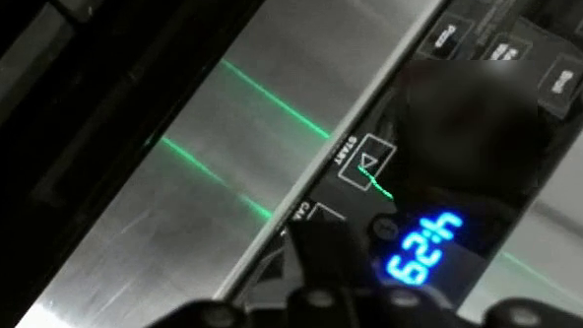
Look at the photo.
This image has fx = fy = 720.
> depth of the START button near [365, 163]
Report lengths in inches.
It's roughly 10.1 in from the lens.
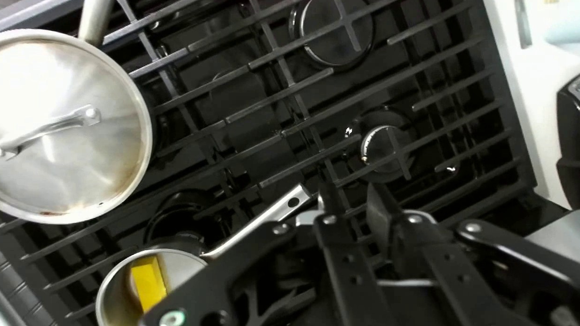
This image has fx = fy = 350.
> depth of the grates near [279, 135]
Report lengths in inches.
It's roughly 19.0 in from the lens.
